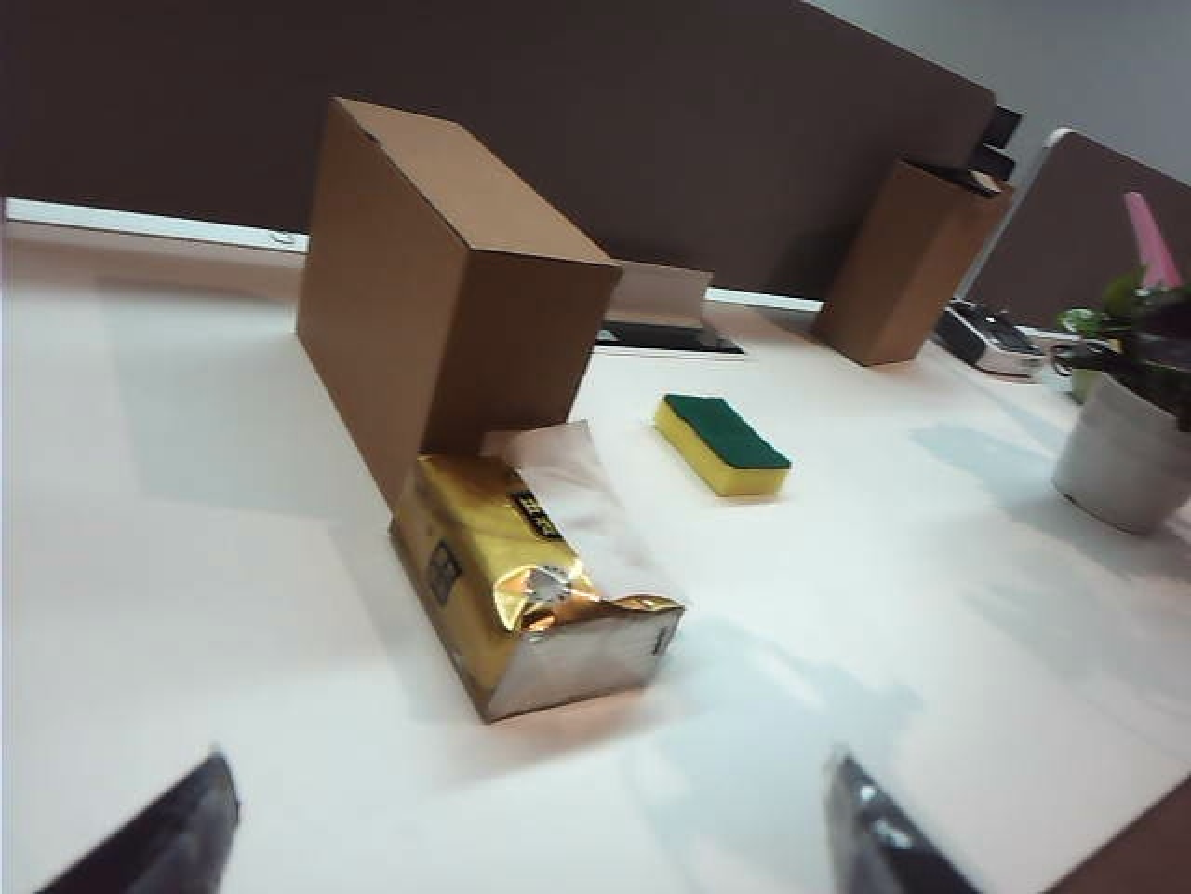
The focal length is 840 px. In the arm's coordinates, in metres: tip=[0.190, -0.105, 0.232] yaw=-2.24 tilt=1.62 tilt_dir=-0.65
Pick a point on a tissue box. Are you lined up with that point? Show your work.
Tissue box: at (533, 598)
Where the gripper would land, going straight down: below the image
Gap right in the image ≈ 0.015 m
Gap up in the image ≈ 0.242 m
Image right, in the arm's axes = (cos(yaw), sin(yaw)) = (cos(-2.24), sin(-2.24)) = (-0.620, -0.784)
Image up, in the arm's axes = (-sin(yaw), cos(yaw)) = (0.784, -0.620)
Move = gap right × image right + gap up × image up = 0.015 × (-0.620, -0.784) + 0.242 × (0.784, -0.620) = (0.180, -0.162) m
Goal = tip + move = (0.190, -0.105) + (0.180, -0.162) = (0.370, -0.267) m
Length of the move = √(0.180² + (-0.162)²) = 0.242 m
Lined up (within 0.02 m)? 0.242 ≥ 0.02, so no
